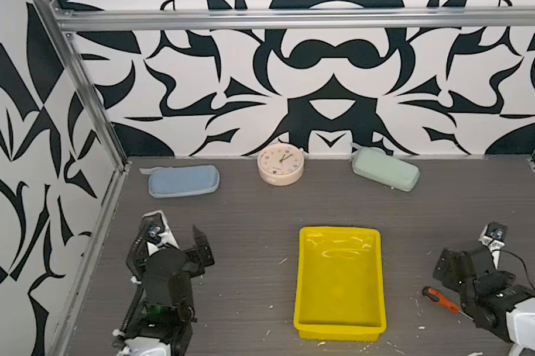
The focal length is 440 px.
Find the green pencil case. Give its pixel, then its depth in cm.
(374, 163), 119.5 cm
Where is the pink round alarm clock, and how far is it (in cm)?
(280, 165), 118.3 cm
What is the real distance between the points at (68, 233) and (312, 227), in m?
0.579
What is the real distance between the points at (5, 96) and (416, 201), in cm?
92.9
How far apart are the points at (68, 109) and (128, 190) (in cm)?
24.7
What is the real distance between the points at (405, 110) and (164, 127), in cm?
64.6
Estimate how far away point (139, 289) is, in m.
0.645
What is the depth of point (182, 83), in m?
1.099
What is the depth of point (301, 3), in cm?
95.4
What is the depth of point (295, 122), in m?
1.191
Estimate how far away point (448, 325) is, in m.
0.925
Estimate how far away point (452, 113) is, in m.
1.179
